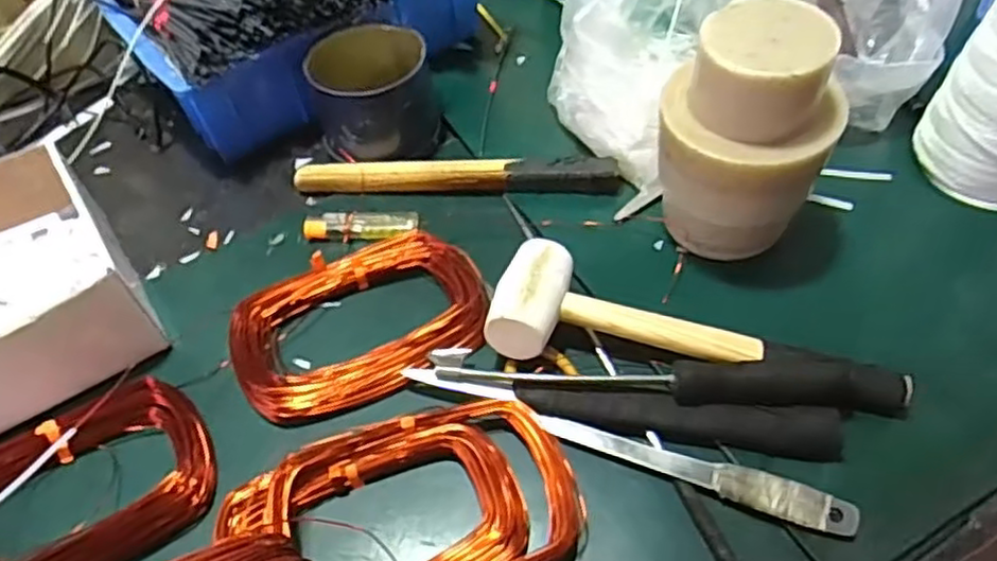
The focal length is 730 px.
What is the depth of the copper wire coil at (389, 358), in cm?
51.2
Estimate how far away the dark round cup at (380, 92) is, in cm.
59.9
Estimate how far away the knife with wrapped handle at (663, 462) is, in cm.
44.3
